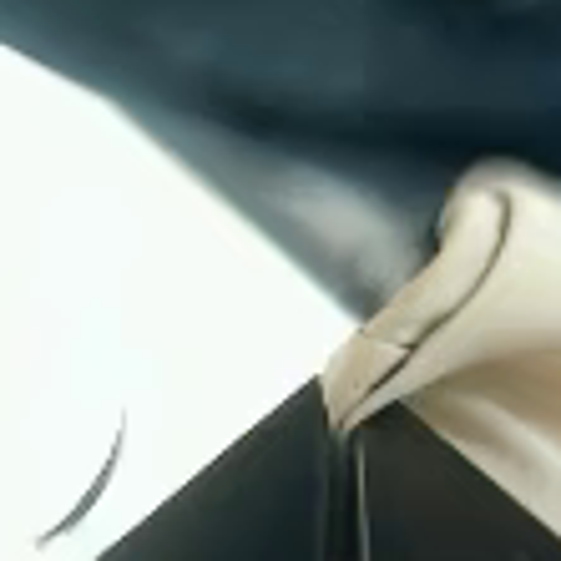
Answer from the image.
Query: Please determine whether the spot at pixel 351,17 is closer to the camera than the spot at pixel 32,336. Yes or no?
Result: yes
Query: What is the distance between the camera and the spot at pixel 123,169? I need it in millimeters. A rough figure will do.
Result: 363 millimetres
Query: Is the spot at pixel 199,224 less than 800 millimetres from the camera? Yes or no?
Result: yes
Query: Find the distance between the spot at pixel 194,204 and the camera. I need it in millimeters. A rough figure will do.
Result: 359 millimetres
